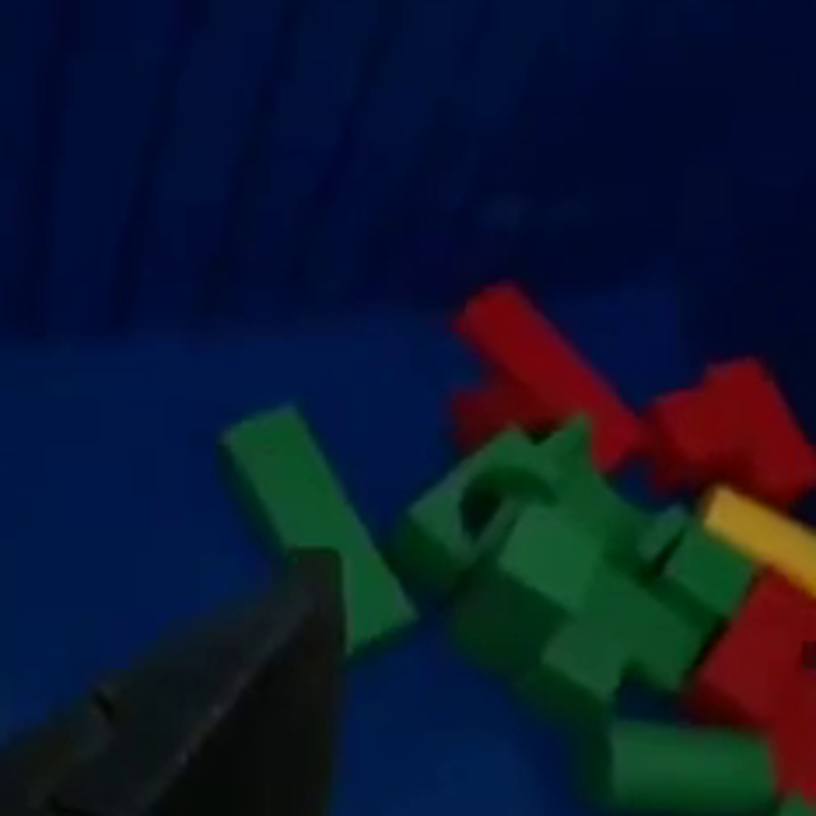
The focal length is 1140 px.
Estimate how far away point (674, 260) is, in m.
0.512
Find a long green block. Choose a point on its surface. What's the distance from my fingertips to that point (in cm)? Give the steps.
Where the fingertips would meet: at (590, 599), depth ≈ 10.9 cm
Long green block: at (695, 772), depth ≈ 37.2 cm
Forward = object depth - fingertip depth = 37.2 - 10.9 = 26.3 cm
Right of the fingertips ≈ 6.0 cm
Down from the fingertips ≈ 10.2 cm
Straight-line distance = √(forward² + right² + down²) = √(26.3² + 6.0² + 10.2²) = 28.8 cm
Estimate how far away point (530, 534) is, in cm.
37.8
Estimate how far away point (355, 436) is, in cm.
43.0
